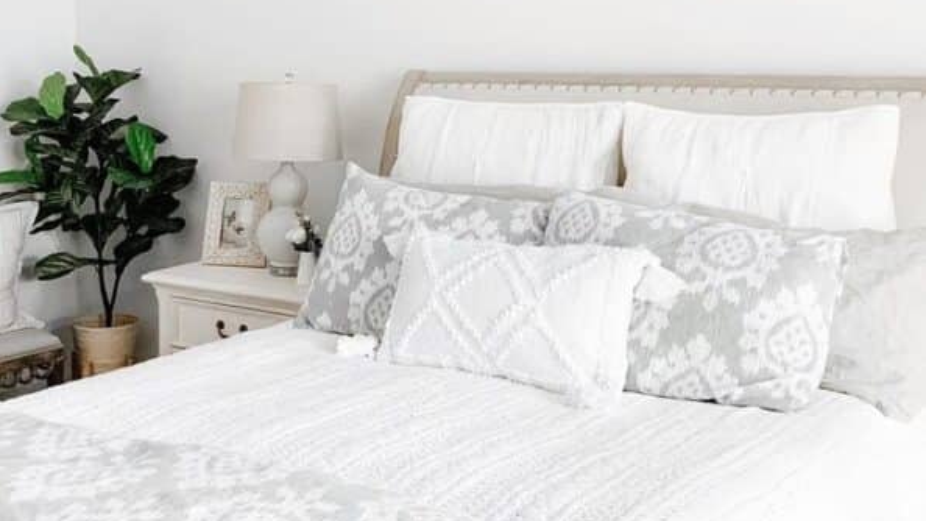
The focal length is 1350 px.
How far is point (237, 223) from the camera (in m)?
3.990
